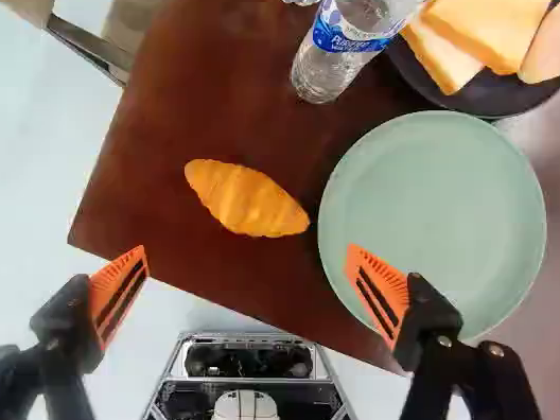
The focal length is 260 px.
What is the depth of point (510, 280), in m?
0.281
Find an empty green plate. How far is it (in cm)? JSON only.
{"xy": [438, 215], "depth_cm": 29.2}
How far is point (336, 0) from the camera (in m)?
0.162
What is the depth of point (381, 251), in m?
0.293
